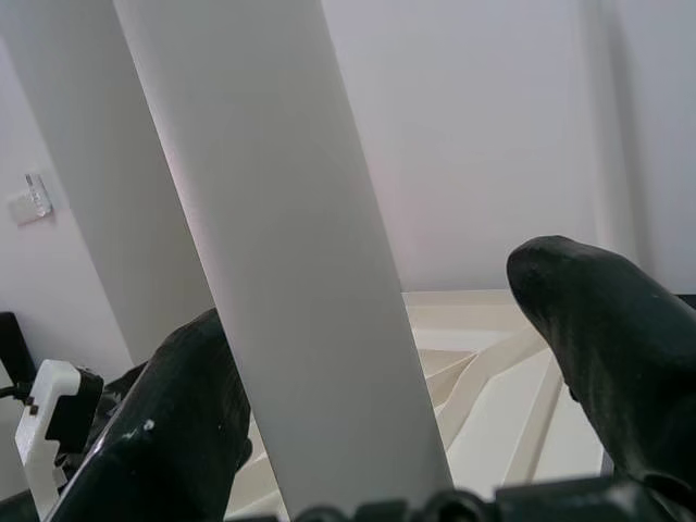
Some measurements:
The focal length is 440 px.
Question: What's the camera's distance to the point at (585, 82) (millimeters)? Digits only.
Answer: 465

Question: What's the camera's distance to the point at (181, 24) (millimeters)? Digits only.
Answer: 65

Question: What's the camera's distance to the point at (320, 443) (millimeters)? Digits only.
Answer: 75

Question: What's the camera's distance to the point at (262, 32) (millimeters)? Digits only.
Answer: 68

